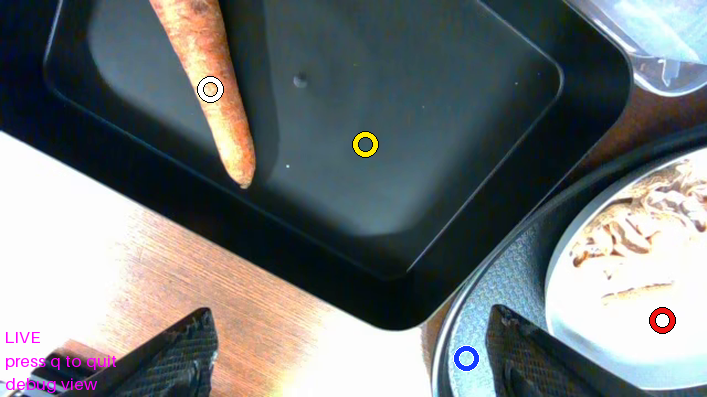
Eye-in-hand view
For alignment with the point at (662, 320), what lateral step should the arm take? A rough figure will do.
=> Just about 22 cm to the right.
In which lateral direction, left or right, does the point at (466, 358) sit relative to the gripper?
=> Pretty sure it's right.
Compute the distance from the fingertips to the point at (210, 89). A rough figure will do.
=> 14 cm from the fingertips.
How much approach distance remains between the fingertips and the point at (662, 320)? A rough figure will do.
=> Roughly 12 cm.
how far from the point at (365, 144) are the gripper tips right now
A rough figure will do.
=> That's about 13 cm.
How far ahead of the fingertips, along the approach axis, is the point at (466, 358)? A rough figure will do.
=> 12 cm in the pointing direction.
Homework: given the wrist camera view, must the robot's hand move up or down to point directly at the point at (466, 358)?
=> Move the hand down.
